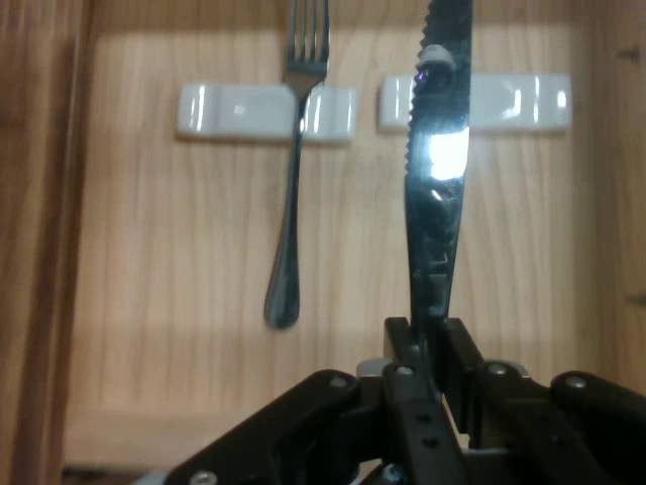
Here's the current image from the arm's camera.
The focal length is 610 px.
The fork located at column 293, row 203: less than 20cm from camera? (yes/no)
No.
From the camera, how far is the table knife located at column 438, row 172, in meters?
0.171m.
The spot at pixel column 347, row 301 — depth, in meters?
0.379m.
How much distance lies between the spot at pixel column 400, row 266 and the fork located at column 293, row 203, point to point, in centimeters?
7.9cm.
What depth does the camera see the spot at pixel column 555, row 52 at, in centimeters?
39.3cm.
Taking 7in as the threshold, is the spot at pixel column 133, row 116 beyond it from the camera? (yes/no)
Yes.
